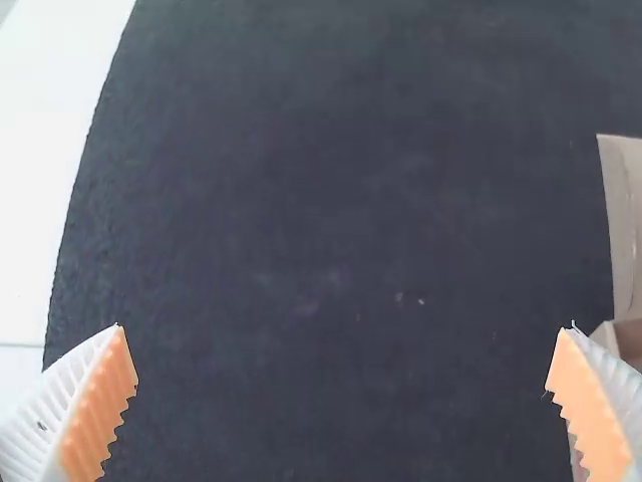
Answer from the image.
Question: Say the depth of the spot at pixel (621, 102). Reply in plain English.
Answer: Measured from the camera, the spot at pixel (621, 102) is 56.7 cm away.

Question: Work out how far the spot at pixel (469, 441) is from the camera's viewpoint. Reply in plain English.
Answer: The range from the camera to the spot at pixel (469, 441) is 36.6 cm.

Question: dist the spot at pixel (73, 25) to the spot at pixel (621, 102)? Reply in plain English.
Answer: The actual distance between the spot at pixel (73, 25) and the spot at pixel (621, 102) is close to 72.1 cm.

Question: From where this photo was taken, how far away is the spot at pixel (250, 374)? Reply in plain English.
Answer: From where the picture was taken, the spot at pixel (250, 374) is about 38.5 cm away.

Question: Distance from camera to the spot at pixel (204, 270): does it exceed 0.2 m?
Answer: Yes

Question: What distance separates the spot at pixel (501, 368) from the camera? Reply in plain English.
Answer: In camera coordinates, the spot at pixel (501, 368) has a depth of 39.5 cm.

